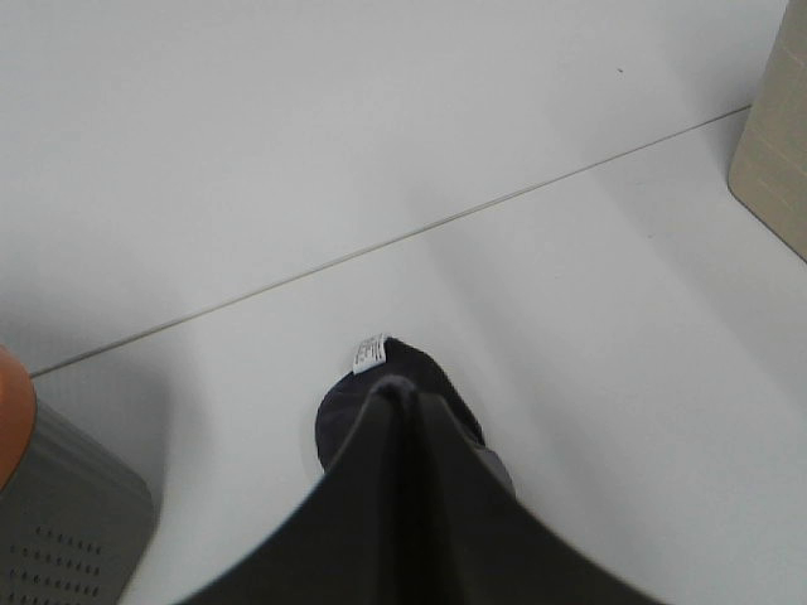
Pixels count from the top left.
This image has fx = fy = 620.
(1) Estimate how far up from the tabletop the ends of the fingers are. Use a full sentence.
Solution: The fingertips are 30.8 centimetres off the tabletop.
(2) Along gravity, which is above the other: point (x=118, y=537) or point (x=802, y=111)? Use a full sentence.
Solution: The one that's higher is point (x=802, y=111).
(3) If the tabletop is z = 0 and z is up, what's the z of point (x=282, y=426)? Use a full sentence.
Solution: Measured up from the tabletop, point (x=282, y=426) is at 0.0 centimetres.
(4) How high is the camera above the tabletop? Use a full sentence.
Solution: The lens's height over the tabletop is 42.5 centimetres.
